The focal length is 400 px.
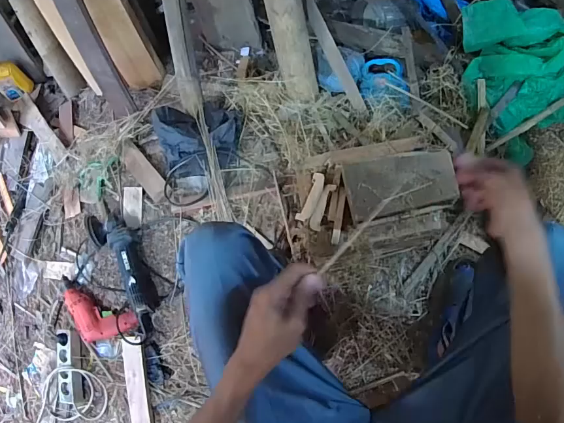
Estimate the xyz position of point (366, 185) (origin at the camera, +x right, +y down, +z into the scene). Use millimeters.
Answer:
(147, -44, 696)

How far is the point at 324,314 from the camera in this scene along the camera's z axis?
866 mm

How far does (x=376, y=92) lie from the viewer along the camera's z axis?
0.916 m

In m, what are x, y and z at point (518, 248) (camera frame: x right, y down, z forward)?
(0.249, 0.047, 0.377)

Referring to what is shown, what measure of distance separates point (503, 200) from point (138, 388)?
2.901ft

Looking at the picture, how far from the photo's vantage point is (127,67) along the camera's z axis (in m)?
1.071

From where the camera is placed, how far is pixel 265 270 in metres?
0.513

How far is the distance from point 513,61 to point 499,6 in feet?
0.435

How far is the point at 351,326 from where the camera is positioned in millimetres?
853

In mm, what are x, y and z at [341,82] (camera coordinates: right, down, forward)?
(144, -315, 945)

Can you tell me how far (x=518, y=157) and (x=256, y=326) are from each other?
2.495 feet

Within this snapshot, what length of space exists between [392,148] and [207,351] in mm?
524

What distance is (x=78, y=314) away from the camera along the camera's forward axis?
0.914m

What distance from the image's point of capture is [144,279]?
3.086 feet

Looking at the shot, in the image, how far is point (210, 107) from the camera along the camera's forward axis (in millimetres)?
1022

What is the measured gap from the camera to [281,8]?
2.566 ft

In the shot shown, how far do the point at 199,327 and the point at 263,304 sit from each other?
0.133 m
